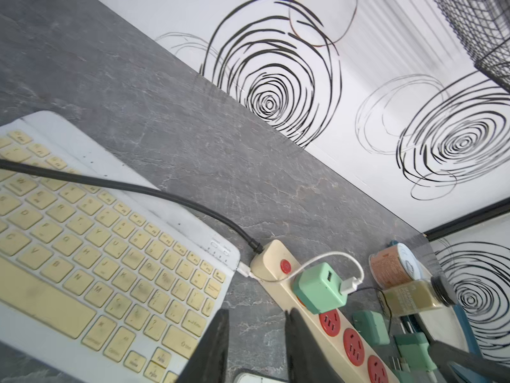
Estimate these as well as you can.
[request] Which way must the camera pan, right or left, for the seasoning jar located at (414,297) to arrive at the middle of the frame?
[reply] Right
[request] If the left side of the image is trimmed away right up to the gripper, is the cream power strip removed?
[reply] No
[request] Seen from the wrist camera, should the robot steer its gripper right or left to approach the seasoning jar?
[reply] Right
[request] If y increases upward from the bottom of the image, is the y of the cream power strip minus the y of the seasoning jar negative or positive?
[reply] Negative
